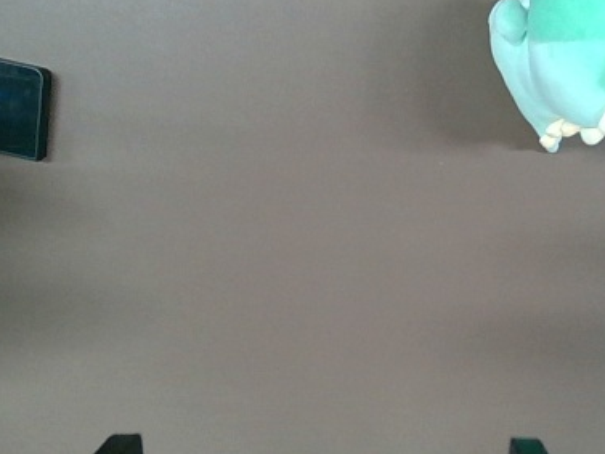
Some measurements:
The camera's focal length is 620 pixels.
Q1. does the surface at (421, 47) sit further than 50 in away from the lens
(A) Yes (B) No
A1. B

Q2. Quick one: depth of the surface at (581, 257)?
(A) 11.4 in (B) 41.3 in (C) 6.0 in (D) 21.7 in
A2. D

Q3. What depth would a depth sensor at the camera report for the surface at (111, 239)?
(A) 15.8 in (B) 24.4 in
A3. B

